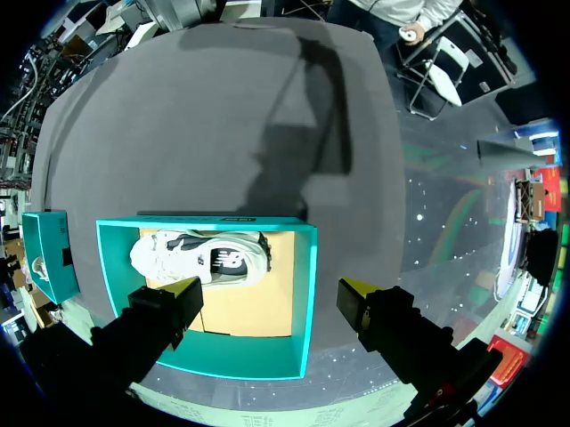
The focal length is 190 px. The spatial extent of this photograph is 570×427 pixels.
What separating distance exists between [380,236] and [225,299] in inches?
14.94

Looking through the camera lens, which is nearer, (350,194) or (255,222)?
(255,222)

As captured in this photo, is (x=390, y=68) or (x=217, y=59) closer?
(x=217, y=59)

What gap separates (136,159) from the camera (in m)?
0.348

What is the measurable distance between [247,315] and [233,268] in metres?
0.142

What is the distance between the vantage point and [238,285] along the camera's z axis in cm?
28.0

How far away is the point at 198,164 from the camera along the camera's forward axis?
0.360m

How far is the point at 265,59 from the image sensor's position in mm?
355

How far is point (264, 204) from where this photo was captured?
37.3 centimetres

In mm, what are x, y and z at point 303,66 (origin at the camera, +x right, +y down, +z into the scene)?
(62, -365, 362)

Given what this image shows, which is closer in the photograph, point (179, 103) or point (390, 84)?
point (179, 103)

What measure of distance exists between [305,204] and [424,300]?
70.87 inches

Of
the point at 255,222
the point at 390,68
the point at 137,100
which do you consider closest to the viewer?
the point at 255,222

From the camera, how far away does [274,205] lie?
0.375 meters

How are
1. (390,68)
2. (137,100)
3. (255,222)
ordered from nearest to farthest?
(255,222)
(137,100)
(390,68)

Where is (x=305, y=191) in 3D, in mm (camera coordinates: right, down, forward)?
(55, -43, 378)

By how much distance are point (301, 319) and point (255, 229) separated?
18.3 centimetres

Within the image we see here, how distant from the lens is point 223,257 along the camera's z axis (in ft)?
1.040

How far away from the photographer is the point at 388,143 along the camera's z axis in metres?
0.387

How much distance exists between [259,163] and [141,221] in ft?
0.811

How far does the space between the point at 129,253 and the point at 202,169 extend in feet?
0.820

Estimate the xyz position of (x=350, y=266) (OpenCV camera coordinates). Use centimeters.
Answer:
(16.2, 12.1, 39.2)

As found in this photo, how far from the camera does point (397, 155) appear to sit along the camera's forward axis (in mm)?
390
